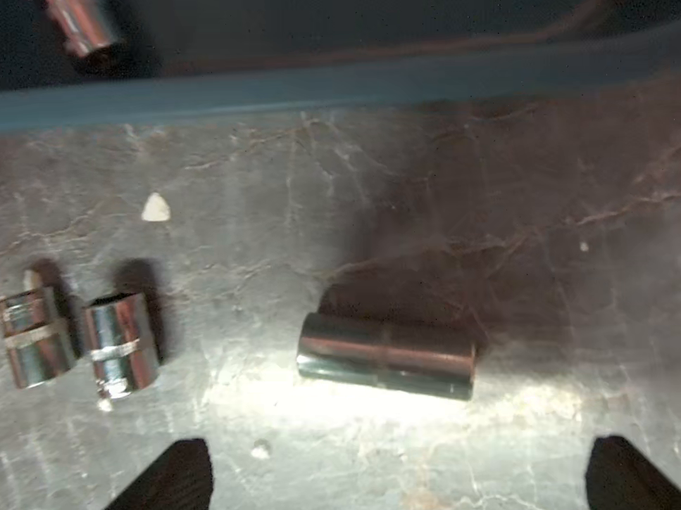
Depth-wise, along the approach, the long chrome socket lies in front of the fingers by 0.037 meters.
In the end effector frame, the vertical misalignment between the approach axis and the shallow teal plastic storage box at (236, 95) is 0.069 meters up.
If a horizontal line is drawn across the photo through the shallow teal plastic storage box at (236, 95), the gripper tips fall below it.
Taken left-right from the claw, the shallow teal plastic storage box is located 0.023 meters to the left.
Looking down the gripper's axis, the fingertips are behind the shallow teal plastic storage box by 0.006 meters.
